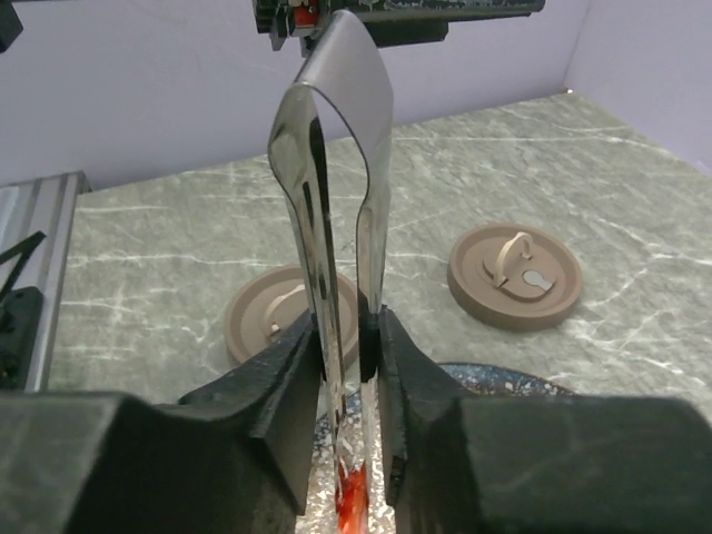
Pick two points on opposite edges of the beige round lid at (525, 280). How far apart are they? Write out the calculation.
True size ≈ 11.2 cm
Edges: (449, 259), (579, 295)
Size in the image = √((579 - 449)² + (295 - 259)²) = 135 px
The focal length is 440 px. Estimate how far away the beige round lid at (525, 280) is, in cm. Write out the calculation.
Distance = focal length × true size / size in the image = 440 × 11.2 / 135 = 36.5 cm
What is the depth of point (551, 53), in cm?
64.8
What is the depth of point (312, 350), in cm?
11.7
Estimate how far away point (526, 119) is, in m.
0.607
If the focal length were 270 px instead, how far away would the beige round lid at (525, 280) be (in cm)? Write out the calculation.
Distance = focal length × true size / size in the image = 270 × 11.2 / 135 = 22.4 cm
